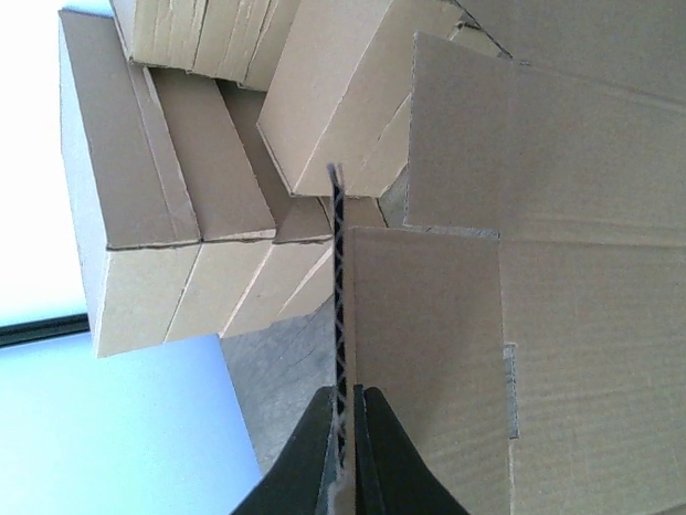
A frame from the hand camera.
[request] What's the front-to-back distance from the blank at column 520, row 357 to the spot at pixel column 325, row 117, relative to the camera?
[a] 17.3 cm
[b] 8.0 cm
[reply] a
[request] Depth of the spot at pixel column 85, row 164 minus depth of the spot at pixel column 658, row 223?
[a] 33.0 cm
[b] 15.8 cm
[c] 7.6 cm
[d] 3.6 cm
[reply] b
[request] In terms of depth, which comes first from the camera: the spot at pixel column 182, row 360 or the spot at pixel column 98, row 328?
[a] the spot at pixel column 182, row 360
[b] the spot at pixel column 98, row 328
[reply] b
